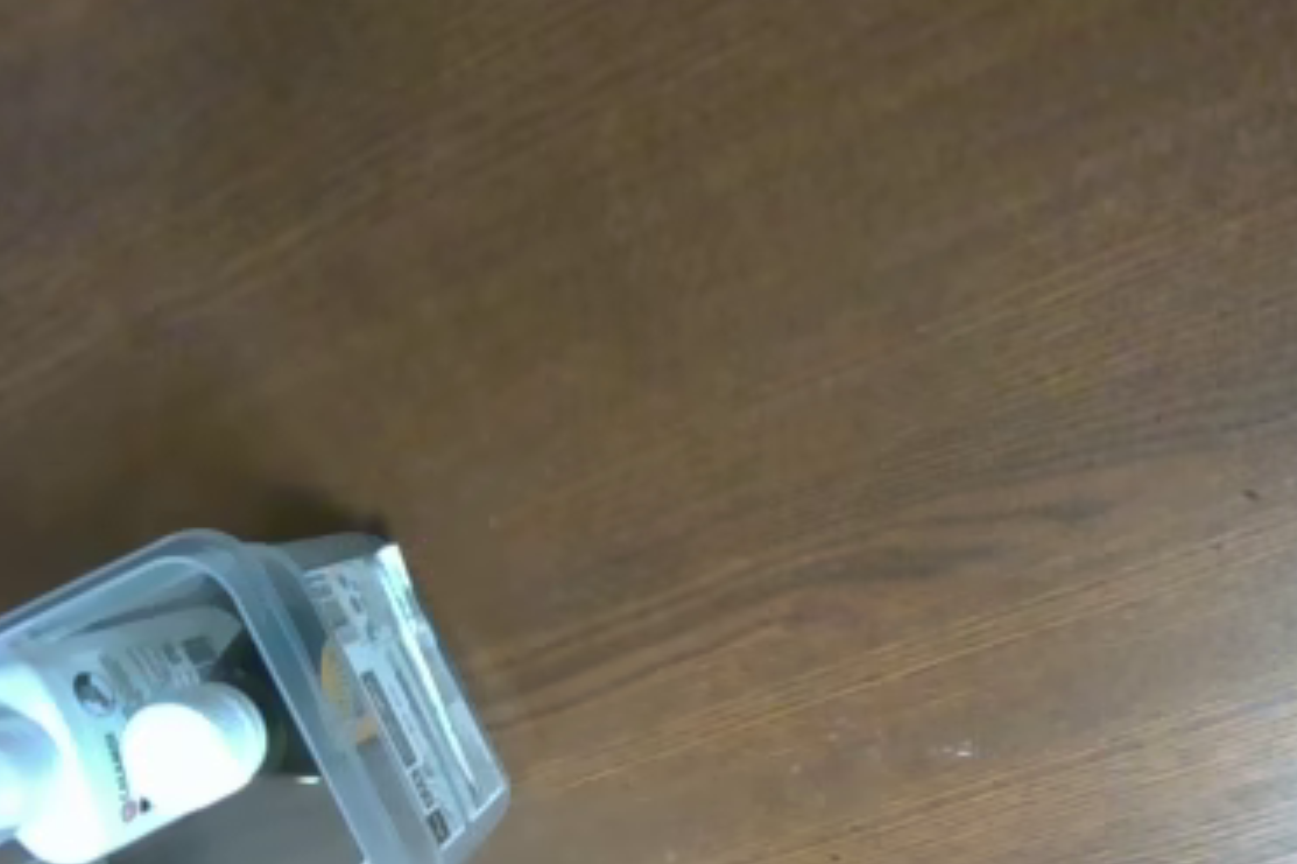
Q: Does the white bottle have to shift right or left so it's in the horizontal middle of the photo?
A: right
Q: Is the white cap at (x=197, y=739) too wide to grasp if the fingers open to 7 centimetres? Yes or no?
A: No
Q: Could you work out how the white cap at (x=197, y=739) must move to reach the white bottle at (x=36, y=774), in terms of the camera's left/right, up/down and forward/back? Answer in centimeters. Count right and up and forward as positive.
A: -5.2, -1.2, +1.7
